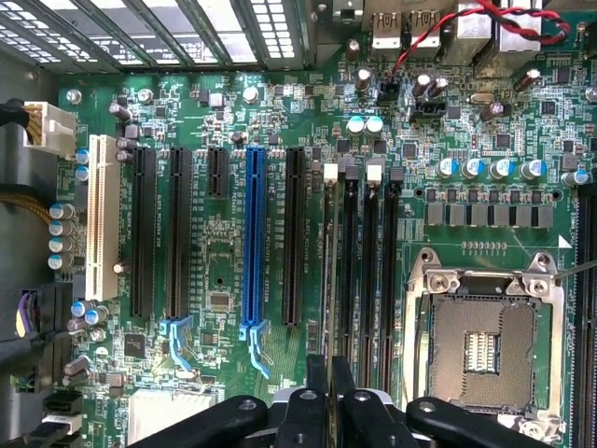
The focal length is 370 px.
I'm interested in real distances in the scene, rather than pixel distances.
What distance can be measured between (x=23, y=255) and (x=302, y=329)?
0.501 ft

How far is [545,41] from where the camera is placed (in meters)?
0.17

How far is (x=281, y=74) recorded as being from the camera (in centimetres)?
19.4

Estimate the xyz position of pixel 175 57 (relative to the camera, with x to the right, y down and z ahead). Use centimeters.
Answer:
(-6.2, -8.7, 18.5)

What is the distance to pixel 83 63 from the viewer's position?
0.630 ft

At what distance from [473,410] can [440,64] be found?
0.17m

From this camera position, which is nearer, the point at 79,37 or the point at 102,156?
the point at 79,37

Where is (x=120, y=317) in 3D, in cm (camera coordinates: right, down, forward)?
(-9.8, 5.0, 20.3)

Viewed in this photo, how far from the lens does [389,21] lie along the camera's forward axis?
173 mm

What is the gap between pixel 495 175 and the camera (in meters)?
0.18

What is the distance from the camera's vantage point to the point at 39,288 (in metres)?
0.18

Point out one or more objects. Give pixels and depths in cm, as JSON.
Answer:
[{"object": "CPU socket", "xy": [486, 346], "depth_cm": 18.3}]

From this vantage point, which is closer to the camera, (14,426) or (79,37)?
(79,37)

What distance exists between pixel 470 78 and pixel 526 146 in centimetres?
4.4

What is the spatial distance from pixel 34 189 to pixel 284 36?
0.504 feet

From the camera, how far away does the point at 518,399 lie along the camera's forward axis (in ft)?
0.59

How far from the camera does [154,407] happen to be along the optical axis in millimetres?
193
